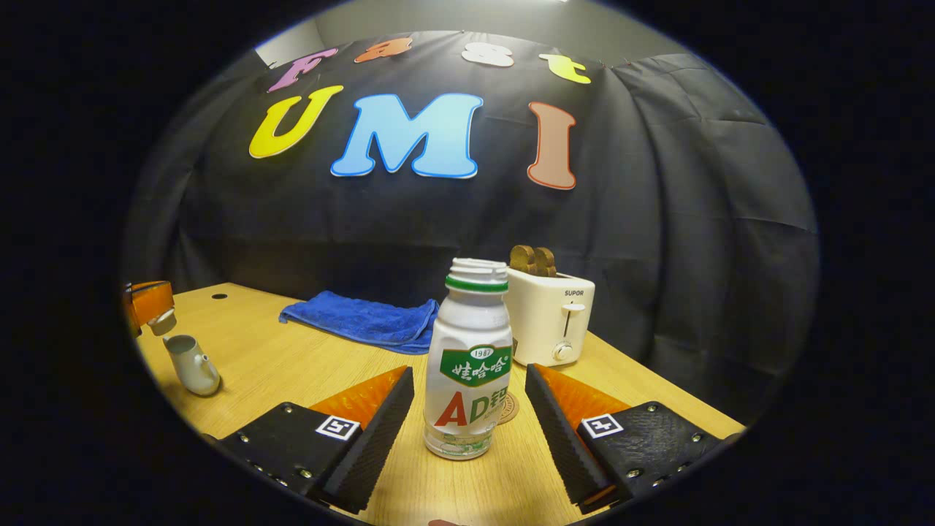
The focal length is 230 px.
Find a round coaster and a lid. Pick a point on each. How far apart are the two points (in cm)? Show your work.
Round coaster: at (511, 408), depth ≈ 22.2 cm
Lid: at (478, 275), depth ≈ 11.8 cm
Difference across the image ≈ 18.4 cm
Depth difference = 22.2 - 11.8 = 10.4 cm
Distance = √(difference across the image² + depth difference²) = √(18.4² + 10.4²) = 21.1 cm
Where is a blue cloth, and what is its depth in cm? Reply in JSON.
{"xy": [384, 326], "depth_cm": 37.6}
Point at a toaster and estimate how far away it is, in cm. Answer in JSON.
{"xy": [550, 302], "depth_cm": 29.5}
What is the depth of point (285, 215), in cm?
42.9
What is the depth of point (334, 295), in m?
0.474
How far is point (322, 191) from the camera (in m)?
0.428
